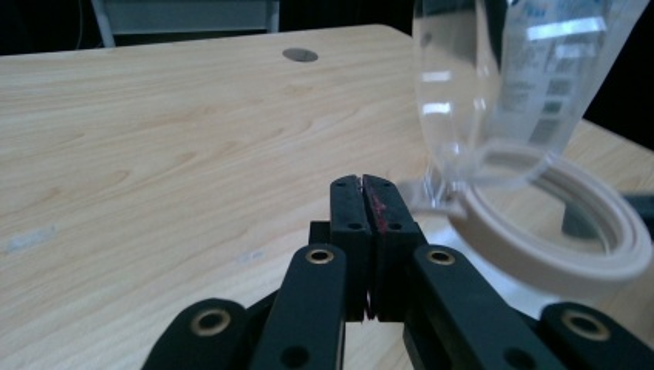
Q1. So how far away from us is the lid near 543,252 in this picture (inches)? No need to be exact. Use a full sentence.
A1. The lid near 543,252 is at a depth of 5 in.

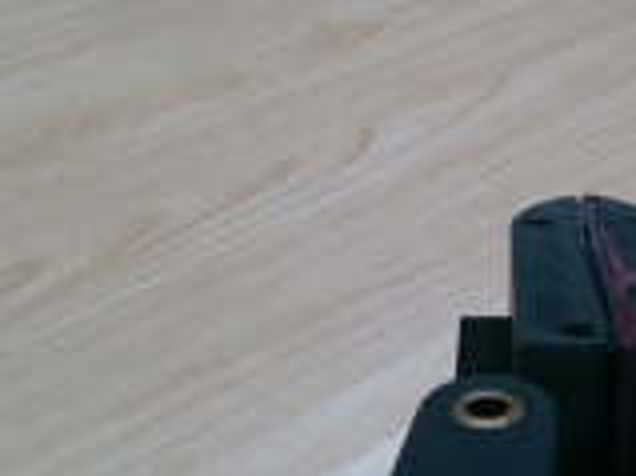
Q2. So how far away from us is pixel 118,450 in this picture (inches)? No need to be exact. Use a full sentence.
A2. Pixel 118,450 is at a depth of 9 in.

